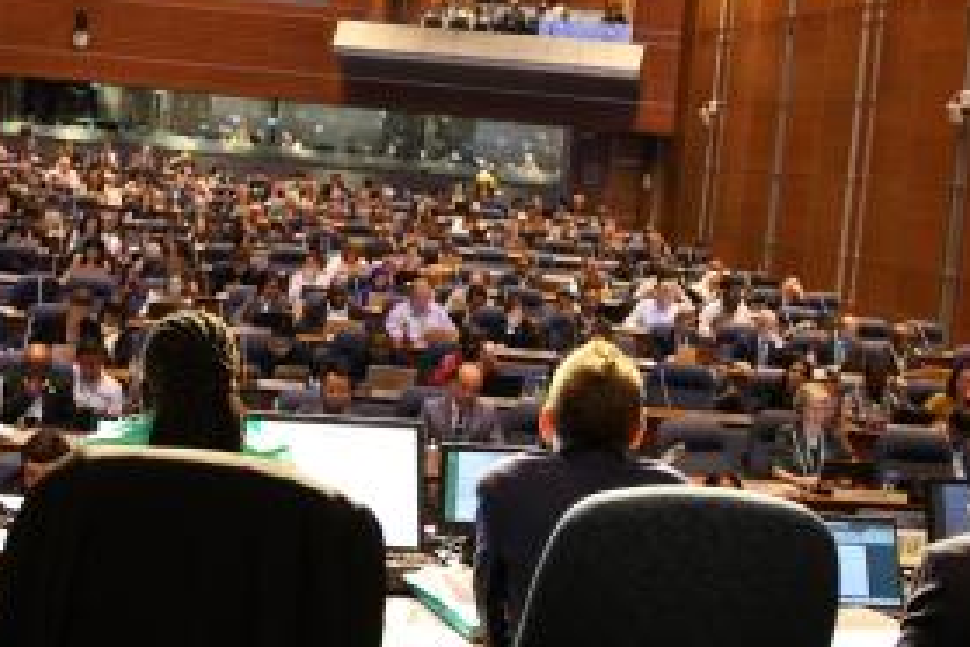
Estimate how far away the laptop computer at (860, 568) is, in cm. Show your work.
Endpoints: (865, 518), (865, 606)
Real span ≈ 25.6 cm
Span in the image = 606 − 518 = 88 px
Focal length ≈ 1820 px
Depth = focal length × real span ÷ span in the image = 1820 × 25.6 ÷ 88 = 529.5 cm
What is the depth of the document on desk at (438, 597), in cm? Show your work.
Endpoints: (402, 579), (473, 579)
Real span ≈ 18.2 cm
Span in the image = 473 − 402 = 71 px
Depth = focal length × real span ÷ span in the image = 1820 × 18.2 ÷ 71 = 466.5 cm
